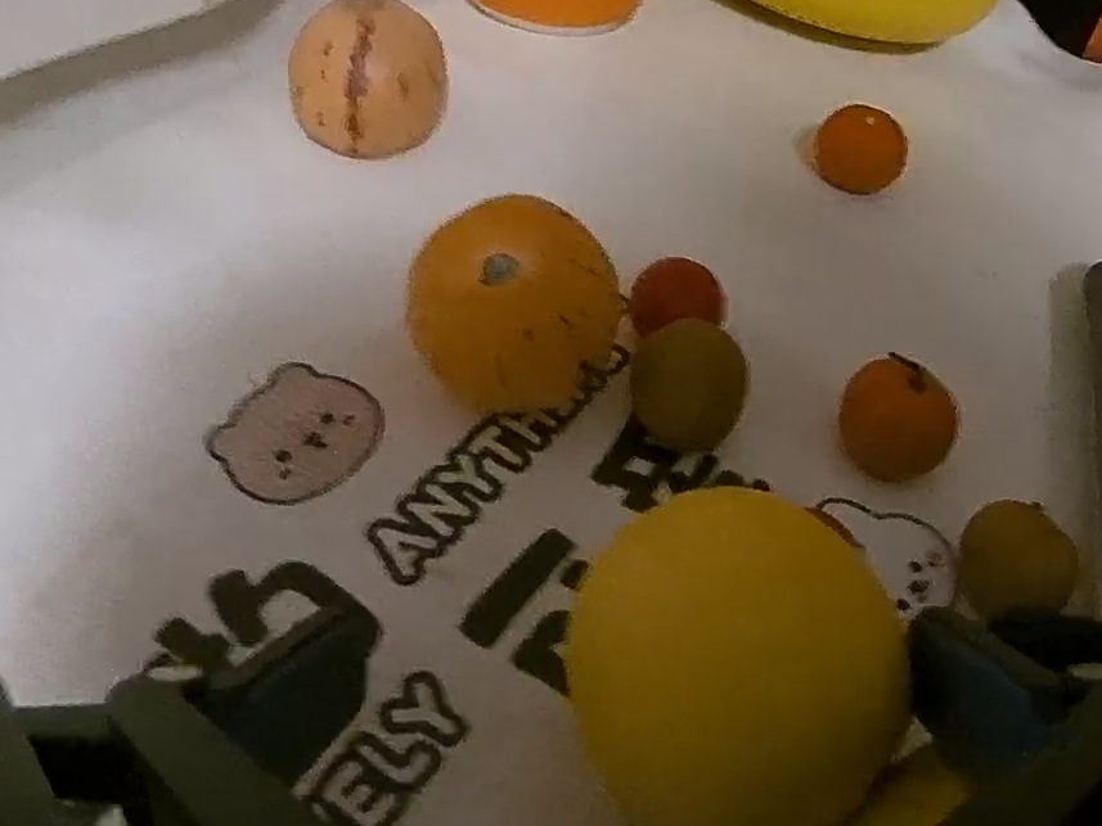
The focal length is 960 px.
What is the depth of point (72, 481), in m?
0.17
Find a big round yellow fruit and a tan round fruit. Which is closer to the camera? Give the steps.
Big round yellow fruit: at (731, 650), depth ≈ 12.8 cm
Tan round fruit: at (367, 64), depth ≈ 24.6 cm
Compare the depths: 12.8 < 24.6
Closer to the camera: big round yellow fruit
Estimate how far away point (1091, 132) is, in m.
0.41
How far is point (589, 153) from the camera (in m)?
0.30
